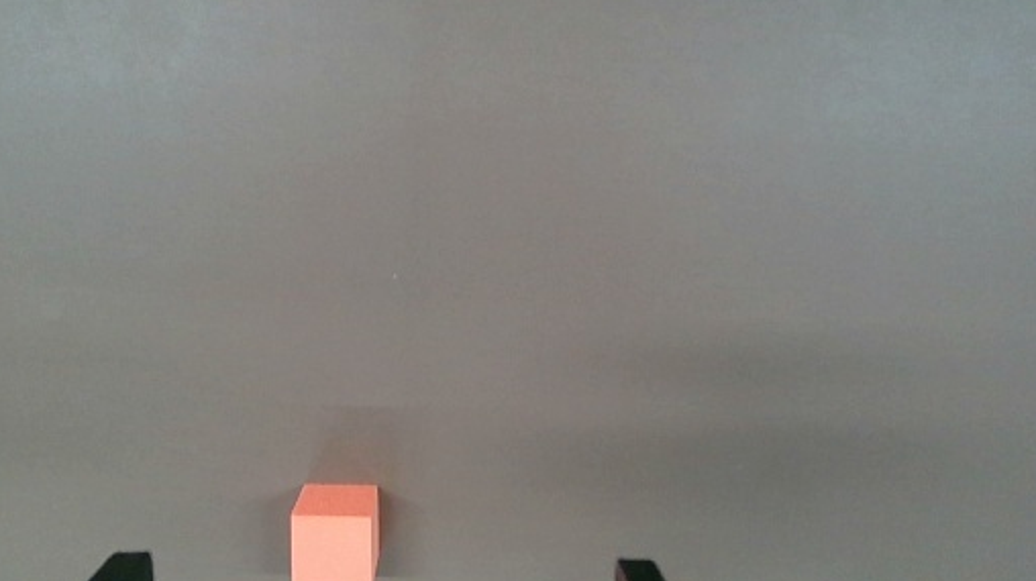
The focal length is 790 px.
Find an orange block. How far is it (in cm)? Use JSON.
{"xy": [337, 516], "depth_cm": 58.7}
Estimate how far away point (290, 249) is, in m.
0.603
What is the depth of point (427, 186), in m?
0.594
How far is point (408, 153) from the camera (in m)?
0.590
